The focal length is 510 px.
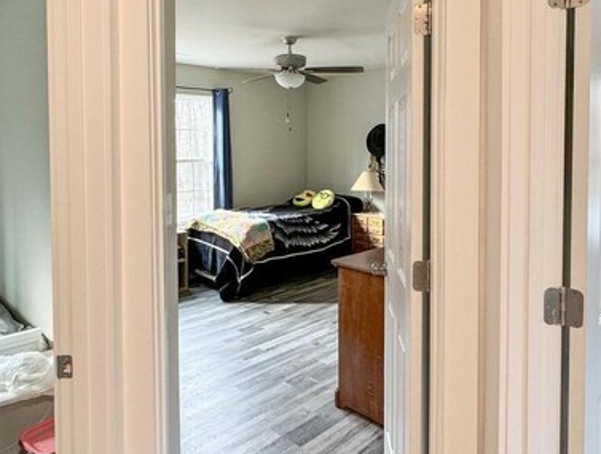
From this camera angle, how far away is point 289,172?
7.46 metres

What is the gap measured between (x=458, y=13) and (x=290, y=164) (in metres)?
6.30

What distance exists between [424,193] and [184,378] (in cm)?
237

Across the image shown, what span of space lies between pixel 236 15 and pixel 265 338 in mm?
2498

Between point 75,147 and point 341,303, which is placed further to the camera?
point 341,303

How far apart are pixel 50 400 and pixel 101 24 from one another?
1.76m

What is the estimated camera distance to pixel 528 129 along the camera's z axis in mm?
1089

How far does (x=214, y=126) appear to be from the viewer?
21.1 ft

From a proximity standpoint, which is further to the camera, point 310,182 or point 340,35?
point 310,182

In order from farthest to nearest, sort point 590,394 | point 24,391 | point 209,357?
point 209,357 → point 24,391 → point 590,394

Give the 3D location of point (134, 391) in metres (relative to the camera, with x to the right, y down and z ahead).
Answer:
(-0.41, 0.41, 1.26)

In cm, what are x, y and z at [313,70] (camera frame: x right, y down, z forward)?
(12, -145, 474)

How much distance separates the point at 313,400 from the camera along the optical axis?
2.87 metres

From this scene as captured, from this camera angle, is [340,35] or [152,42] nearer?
[152,42]

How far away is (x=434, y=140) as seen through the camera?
126cm

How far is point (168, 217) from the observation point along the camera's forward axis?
1588 mm

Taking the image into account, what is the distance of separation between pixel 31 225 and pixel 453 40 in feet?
7.63

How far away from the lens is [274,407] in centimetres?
281

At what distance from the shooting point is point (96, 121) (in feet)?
3.87

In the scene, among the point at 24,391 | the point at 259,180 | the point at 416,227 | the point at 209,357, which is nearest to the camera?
the point at 416,227

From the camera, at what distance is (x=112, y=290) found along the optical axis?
1211 mm

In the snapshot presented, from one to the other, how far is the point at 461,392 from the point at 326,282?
4.39 m

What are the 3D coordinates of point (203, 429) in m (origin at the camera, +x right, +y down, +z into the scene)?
(-0.50, 1.04, 2.60)
